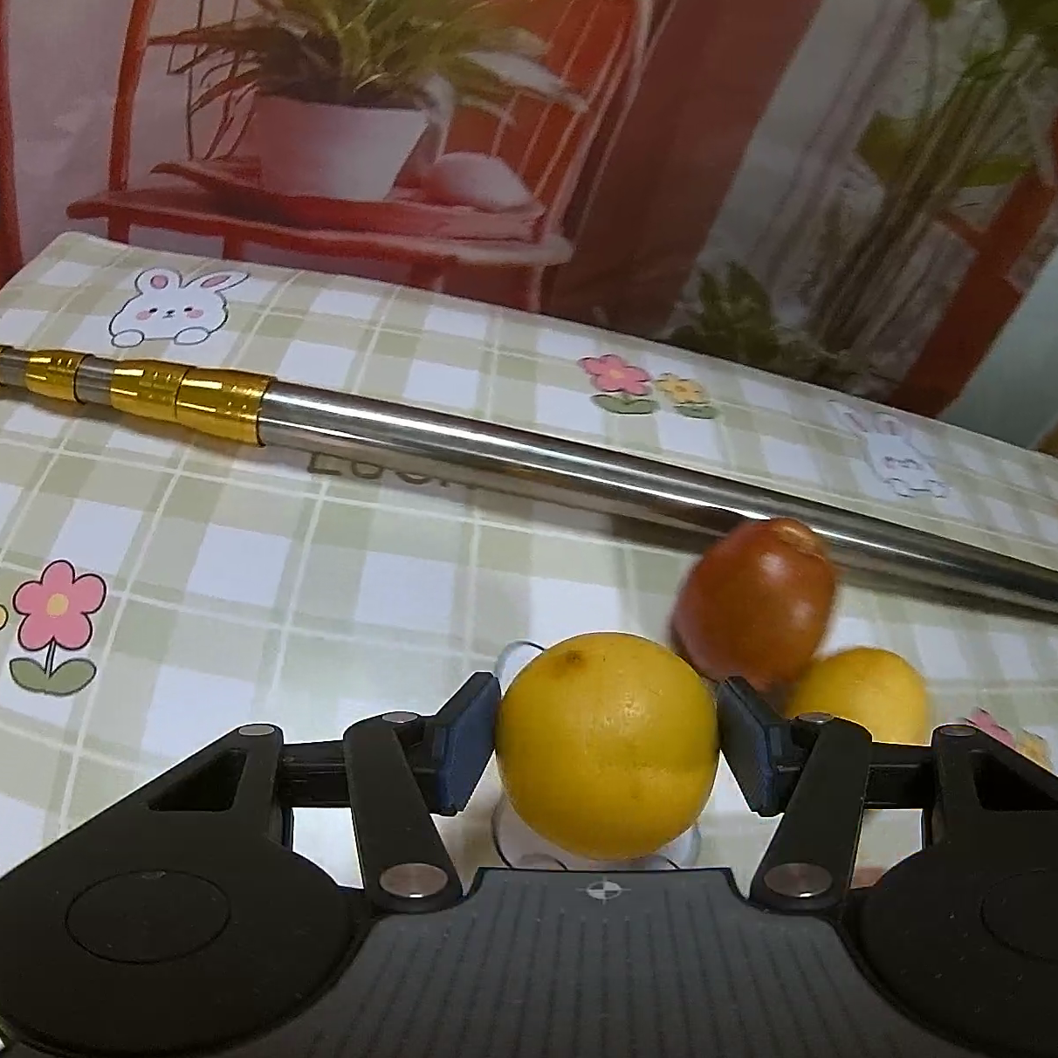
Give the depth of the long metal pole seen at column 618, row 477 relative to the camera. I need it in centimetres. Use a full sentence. The long metal pole seen at column 618, row 477 lies at roughly 26.5 centimetres from the camera.
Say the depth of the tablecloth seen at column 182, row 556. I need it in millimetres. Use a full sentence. The tablecloth seen at column 182, row 556 is at a depth of 202 millimetres.
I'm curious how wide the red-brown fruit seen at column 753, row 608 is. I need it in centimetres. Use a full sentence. The width of the red-brown fruit seen at column 753, row 608 is 5.5 centimetres.
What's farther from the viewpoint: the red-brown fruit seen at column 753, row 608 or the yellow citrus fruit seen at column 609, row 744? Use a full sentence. Of the two, the red-brown fruit seen at column 753, row 608 and the yellow citrus fruit seen at column 609, row 744, the farther is the red-brown fruit.
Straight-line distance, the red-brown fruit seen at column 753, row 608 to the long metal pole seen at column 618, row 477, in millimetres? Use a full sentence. The segment joining the red-brown fruit seen at column 753, row 608 and the long metal pole seen at column 618, row 477 has a length of 80 millimetres.
